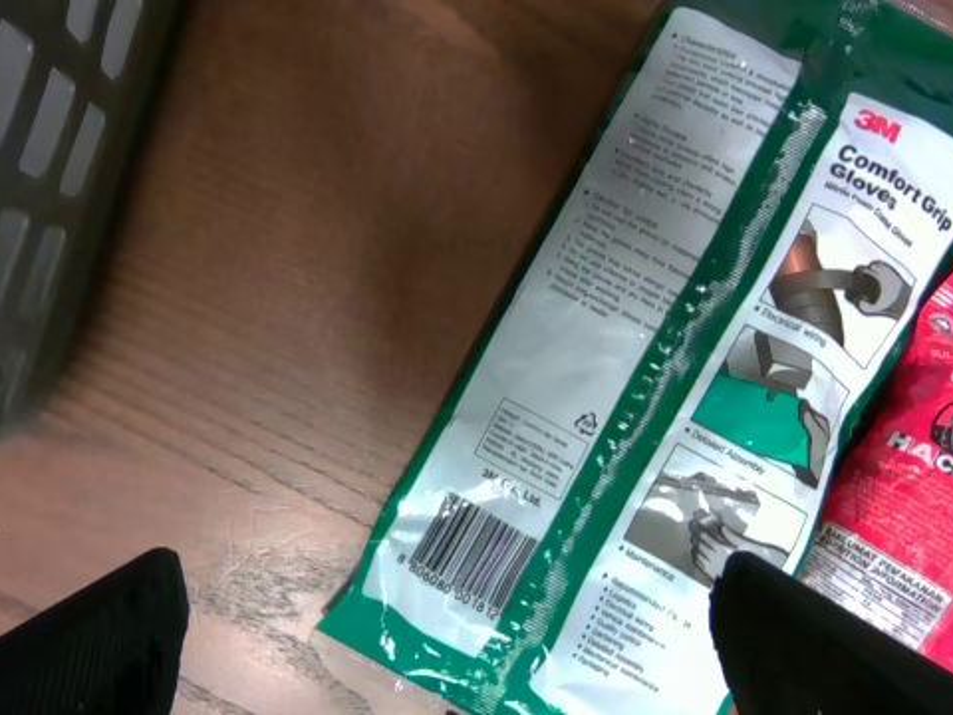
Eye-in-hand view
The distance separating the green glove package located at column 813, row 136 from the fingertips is 22 cm.
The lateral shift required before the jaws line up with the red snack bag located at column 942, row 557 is 16 cm to the right.
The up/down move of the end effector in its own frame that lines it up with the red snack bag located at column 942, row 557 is 8 cm down.
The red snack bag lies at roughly 21 cm from the camera.
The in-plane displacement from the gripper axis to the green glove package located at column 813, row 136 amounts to 13 cm to the right and 4 cm up.
